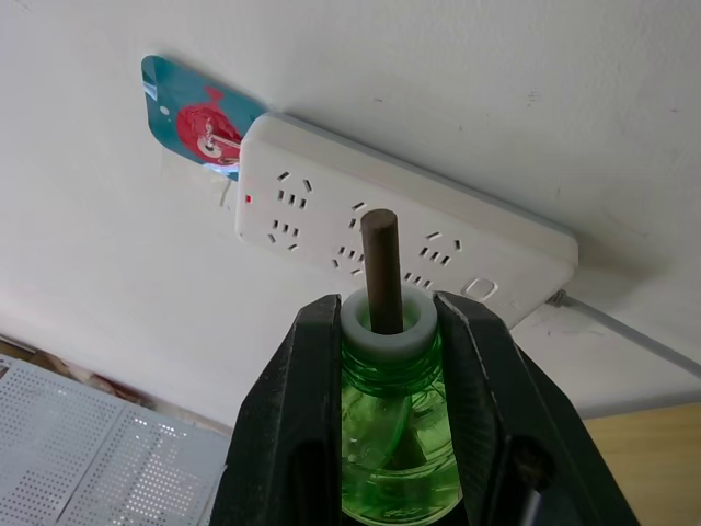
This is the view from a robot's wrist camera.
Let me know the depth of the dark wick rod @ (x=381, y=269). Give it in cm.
8.3 cm
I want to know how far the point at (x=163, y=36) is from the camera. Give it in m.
0.208 m
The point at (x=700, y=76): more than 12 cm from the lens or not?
yes
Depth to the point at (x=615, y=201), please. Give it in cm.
20.6 cm
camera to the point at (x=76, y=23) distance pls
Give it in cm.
21.9 cm
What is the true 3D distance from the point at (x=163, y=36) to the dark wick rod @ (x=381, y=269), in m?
0.195 m
